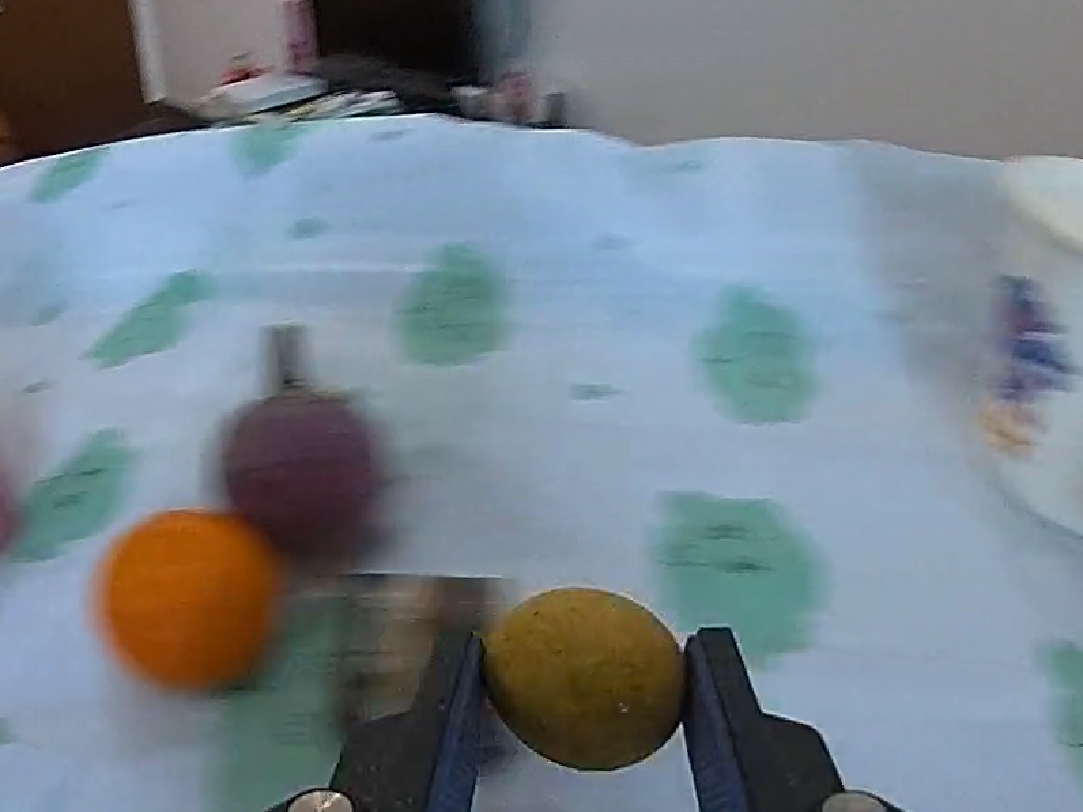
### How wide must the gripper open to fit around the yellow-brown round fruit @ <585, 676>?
roughly 2.7 cm

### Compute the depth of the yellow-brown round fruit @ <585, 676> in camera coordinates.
roughly 10.9 cm

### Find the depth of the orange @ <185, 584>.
roughly 17.7 cm

